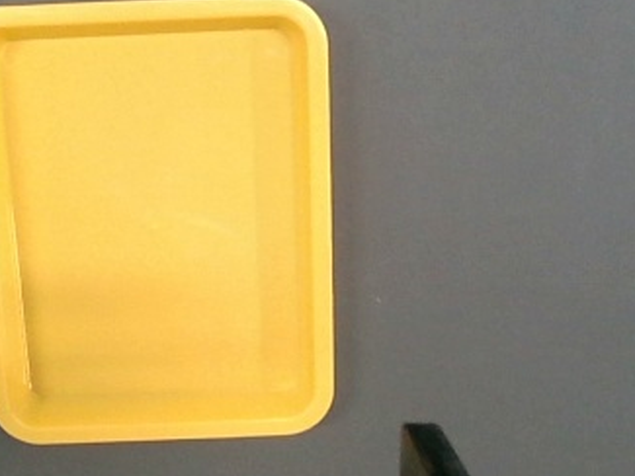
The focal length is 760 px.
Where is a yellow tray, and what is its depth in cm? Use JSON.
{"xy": [145, 137], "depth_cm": 57.1}
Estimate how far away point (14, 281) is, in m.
0.589
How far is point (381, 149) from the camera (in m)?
0.572
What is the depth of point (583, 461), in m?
0.620
